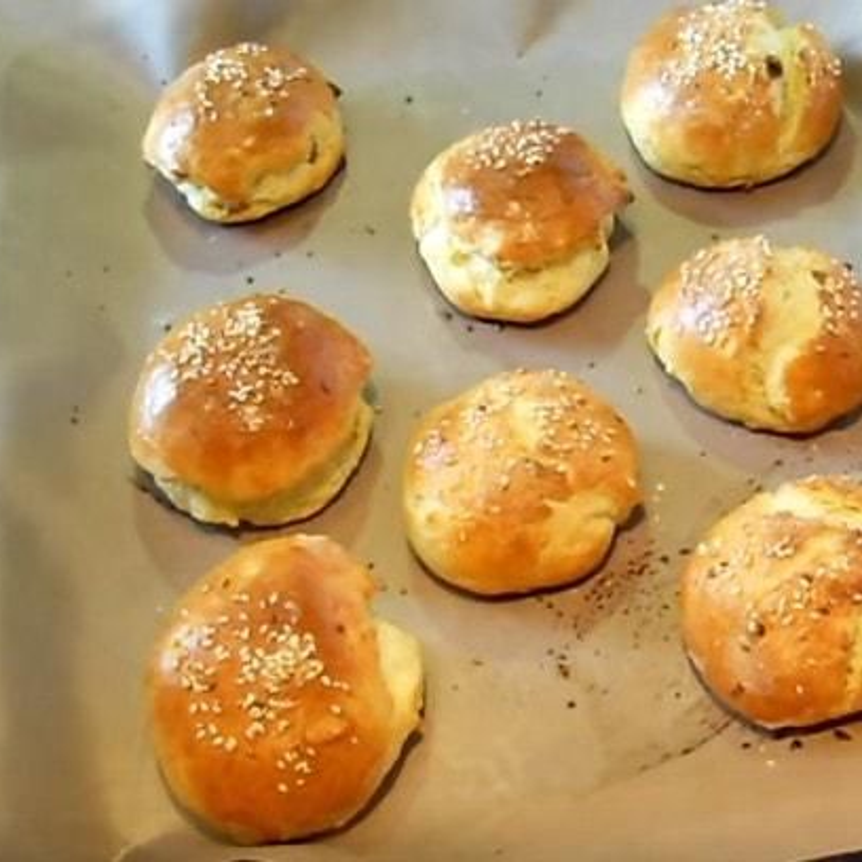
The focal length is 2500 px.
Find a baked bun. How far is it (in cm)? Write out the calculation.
Location: (282, 691)
Opposite edges: (248, 841), (315, 537)
Apparent size = √((315 - 248)² + (841 - 537)²) = 311 px
Real size ≈ 9.0 cm
Depth = focal length × real size / apparent size = 2500 × 9.0 / 311 = 72.3 cm
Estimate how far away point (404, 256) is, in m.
0.86
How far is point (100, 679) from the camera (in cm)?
74.5
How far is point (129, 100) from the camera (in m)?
0.89
